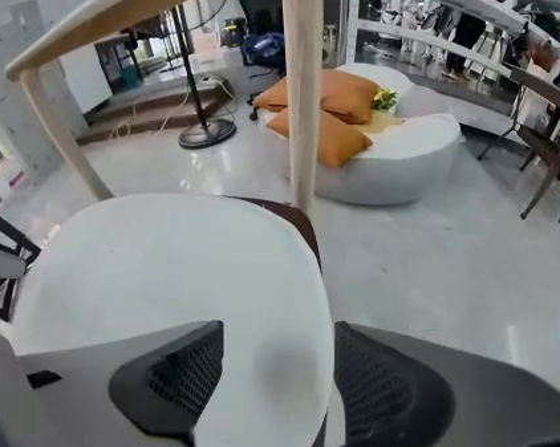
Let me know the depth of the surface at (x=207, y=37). ~472 centimeters.
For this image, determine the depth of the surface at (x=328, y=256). ~78 centimeters.
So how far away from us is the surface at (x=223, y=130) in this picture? ~147 centimeters.
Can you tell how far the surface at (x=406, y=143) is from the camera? ~73 centimeters.
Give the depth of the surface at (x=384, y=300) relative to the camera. ~65 centimeters.
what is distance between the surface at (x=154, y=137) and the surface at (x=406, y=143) ~201 centimeters.
